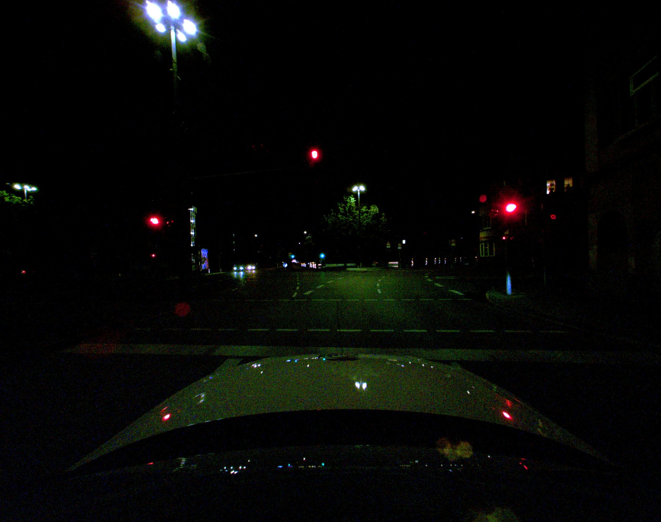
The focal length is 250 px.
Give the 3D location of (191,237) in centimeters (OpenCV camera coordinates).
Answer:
(-3978, -592, 6868)

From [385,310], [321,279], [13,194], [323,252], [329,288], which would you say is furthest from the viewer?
[323,252]

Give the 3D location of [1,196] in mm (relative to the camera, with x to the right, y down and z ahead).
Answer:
(-38897, -7296, 28852)

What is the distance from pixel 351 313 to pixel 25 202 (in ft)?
146

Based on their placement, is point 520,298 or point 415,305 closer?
point 415,305

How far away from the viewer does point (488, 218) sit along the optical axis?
93.4 ft

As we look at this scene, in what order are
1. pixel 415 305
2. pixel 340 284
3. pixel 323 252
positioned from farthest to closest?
1. pixel 323 252
2. pixel 340 284
3. pixel 415 305

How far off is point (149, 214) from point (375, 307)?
69.8 meters

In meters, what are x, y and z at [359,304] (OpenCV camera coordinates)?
(0.84, 1.53, 8.51)

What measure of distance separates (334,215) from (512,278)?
3018cm

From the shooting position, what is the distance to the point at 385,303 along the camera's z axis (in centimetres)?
866

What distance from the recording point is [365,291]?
470 inches

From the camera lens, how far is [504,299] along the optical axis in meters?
8.68

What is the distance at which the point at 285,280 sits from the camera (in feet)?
66.0

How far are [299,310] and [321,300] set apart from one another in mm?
1966

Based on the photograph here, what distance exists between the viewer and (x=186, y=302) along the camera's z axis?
9606mm

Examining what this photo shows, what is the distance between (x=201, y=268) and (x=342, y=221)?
23004 mm

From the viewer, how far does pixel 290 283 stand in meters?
17.3

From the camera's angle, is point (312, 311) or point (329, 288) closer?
point (312, 311)

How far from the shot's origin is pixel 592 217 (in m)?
8.25

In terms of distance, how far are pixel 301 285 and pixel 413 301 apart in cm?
852

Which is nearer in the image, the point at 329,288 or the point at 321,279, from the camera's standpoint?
the point at 329,288

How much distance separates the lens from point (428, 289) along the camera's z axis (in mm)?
12067
